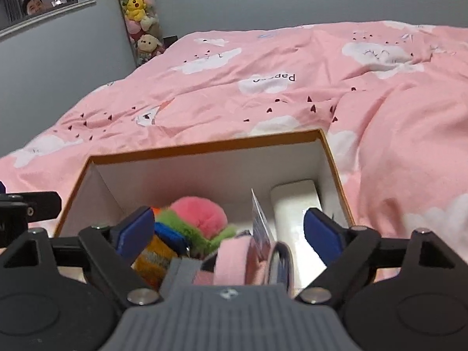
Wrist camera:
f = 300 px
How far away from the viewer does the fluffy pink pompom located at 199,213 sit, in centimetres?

About 33.4 centimetres

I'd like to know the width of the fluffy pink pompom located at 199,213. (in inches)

About 2.4 inches

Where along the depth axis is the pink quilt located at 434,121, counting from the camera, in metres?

About 0.321 metres

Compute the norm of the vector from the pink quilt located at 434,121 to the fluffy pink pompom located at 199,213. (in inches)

About 12.8 inches

